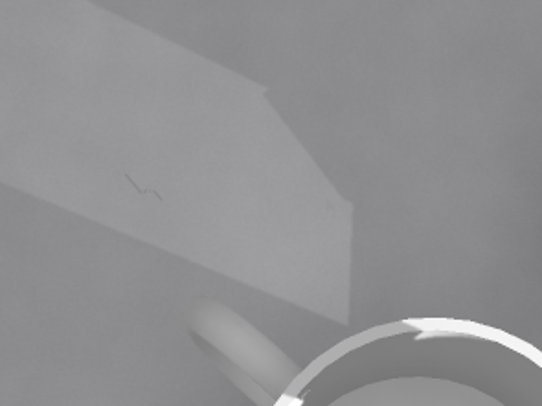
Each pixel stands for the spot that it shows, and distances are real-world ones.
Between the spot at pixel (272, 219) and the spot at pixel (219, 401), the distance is five centimetres.
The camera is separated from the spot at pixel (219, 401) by sixty-six centimetres.
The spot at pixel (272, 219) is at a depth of sixty-seven centimetres.
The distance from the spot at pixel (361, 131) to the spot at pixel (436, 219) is three centimetres.
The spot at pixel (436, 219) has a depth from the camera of sixty-seven centimetres.
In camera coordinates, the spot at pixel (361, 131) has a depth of sixty-eight centimetres.
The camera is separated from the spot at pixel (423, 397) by sixty-six centimetres.
